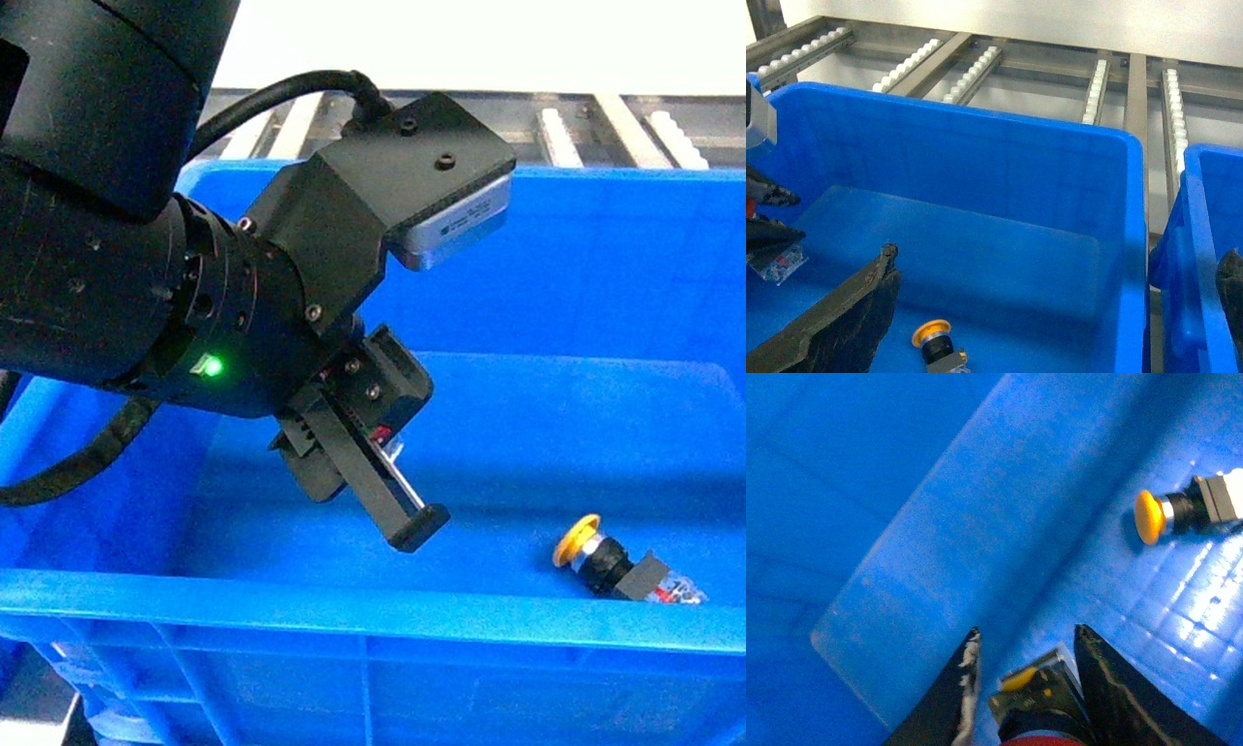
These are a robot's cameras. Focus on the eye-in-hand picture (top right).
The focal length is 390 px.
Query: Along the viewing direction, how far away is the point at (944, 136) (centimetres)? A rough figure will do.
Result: about 46 cm
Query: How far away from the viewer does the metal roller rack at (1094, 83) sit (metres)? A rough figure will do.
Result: about 0.85 m
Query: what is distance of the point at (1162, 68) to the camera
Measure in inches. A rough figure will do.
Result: about 36 in
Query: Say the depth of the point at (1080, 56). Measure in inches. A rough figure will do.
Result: about 38 in
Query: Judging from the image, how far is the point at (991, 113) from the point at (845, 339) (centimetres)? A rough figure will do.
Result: about 37 cm
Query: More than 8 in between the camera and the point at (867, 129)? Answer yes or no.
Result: yes
